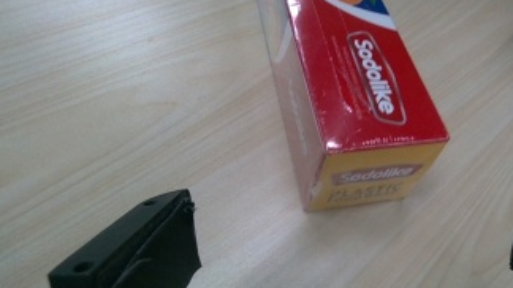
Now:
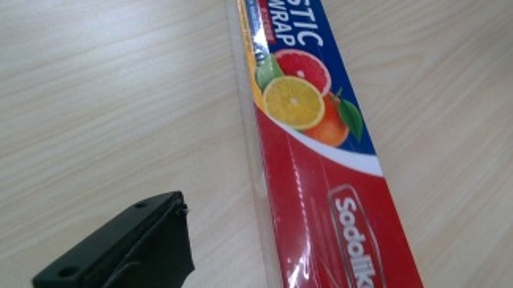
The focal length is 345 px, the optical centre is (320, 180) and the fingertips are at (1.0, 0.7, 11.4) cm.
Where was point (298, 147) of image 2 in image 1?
[319, 1]
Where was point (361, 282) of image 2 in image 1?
[380, 97]
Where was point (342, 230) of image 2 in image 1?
[361, 61]
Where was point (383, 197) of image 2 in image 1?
[397, 43]
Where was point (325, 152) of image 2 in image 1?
[343, 7]
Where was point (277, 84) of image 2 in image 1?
out of view
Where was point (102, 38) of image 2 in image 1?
out of view
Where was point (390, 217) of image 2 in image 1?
[403, 57]
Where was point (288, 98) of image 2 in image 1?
out of view
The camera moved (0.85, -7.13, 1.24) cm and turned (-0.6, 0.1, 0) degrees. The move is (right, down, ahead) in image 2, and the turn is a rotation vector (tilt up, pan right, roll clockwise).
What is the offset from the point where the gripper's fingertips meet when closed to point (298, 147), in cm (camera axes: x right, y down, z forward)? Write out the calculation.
In image 1: (319, 1)
Lens distortion: small
With the camera's turn undone = (319, 1) rotated by (0.6, -0.1, 0) degrees = (318, -4)
Shift in y = -4 − 147 = -151 px
Pixels from centre = -4 − 180 = -184 px
Depth = (focal length × move down − pixels from centre × move ahead) ÷ shift = (345 × (-7.13) − (-184) × 1.24) ÷ (-151) = (-2459.85 − (-228.16)) ÷ (-151) = -2231.69 ÷ (-151) = 14.8 cm
Right of the camera = (x − centre x) × depth ÷ focal length = (298 − 320) × 14.8 ÷ 345 = -0.9 cm
Down from the camera = (y − centre y) × depth ÷ focal length = (147 − 180) × 14.8 ÷ 345 = -1.4 cm
From the fingertips = (right, down, depth) − fingertips = (-0.9, -1.4, 14.8) − (1.0, 0.7, 11.4) = (-1.9, -2.1, 3.4) cm
If I closed now, would that point be between the fingertips? no
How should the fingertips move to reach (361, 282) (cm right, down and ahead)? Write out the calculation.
In image 1: (380, 97)
Lens distortion: small
With the camera's turn undone = (380, 97) rotated by (0.6, -0.1, 0) degrees = (380, 93)
Shift in y = 93 − 282 = -189 px
Pixels from centre = 93 − 180 = -87 px
Depth = (focal length × move down − pixels from centre × move ahead) ÷ shift = (345 × (-7.13) − (-87) × 1.24) ÷ (-189) = (-2459.85 − (-107.88)) ÷ (-189) = -2351.97 ÷ (-189) = 12.4 cm
Right of the camera = (x − centre x) × depth ÷ focal length = (361 − 320) × 12.4 ÷ 345 = 1.5 cm
Down from the camera = (y − centre y) × depth ÷ focal length = (282 − 180) × 12.4 ÷ 345 = 3.7 cm
From the fingertips = (right, down, depth) − fingertips = (1.5, 3.7, 12.4) − (1.0, 0.7, 11.4) = (0.5, 3.0, 1.0) cm
If I closed now, would that point be between the fingertips? no
